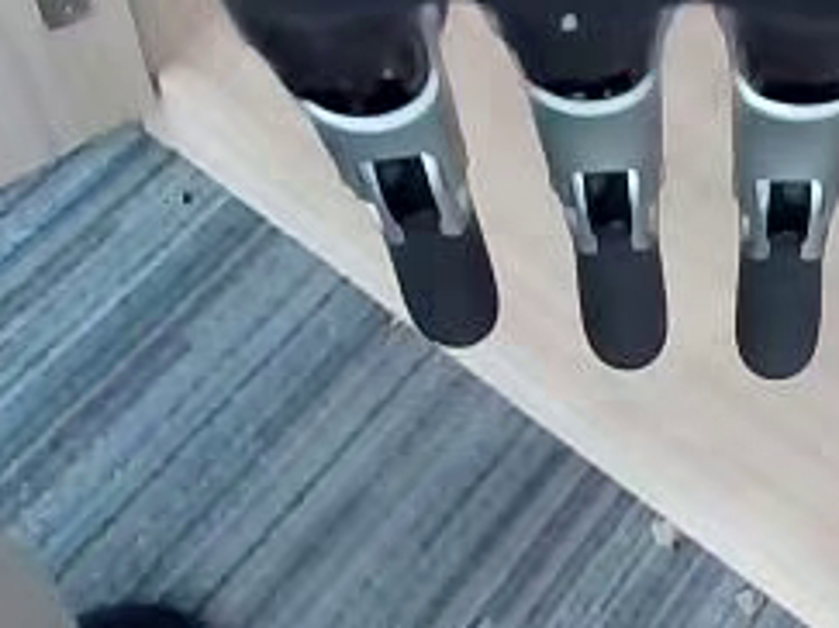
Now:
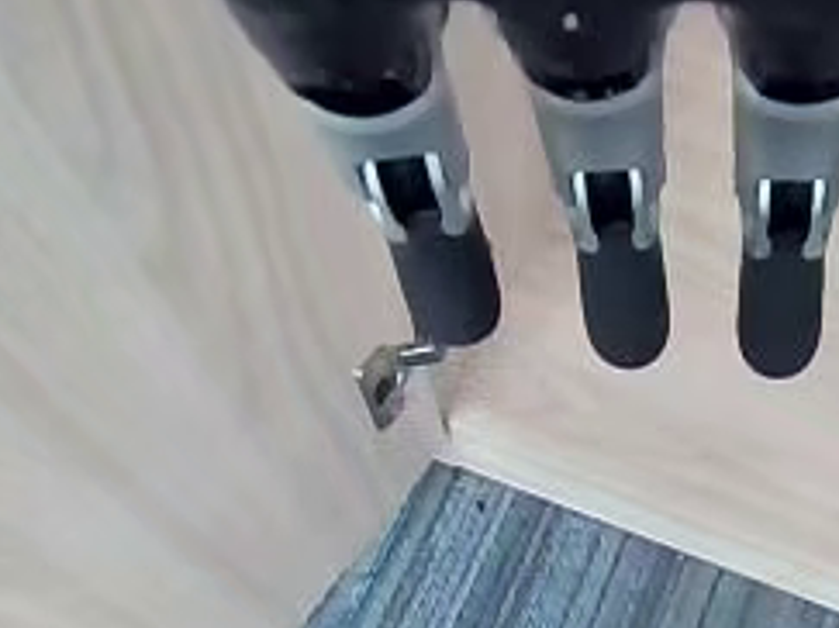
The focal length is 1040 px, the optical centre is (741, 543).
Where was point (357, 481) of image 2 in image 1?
[10, 76]
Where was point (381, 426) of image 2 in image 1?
[51, 23]
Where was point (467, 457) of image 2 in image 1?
[179, 134]
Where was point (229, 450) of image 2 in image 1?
out of view
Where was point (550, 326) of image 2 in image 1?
hidden
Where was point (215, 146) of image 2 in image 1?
out of view
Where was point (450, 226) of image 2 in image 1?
on the gripper
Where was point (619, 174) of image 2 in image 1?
on the gripper
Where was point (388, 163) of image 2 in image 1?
on the gripper
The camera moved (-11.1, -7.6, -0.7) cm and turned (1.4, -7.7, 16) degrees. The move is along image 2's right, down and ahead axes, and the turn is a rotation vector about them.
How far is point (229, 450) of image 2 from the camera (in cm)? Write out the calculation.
In image 1: out of view, so can't triangulate
Depth ≈ 39.9 cm
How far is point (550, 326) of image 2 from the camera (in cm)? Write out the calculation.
In image 1: hidden, so can't triangulate
Depth ≈ 62.0 cm
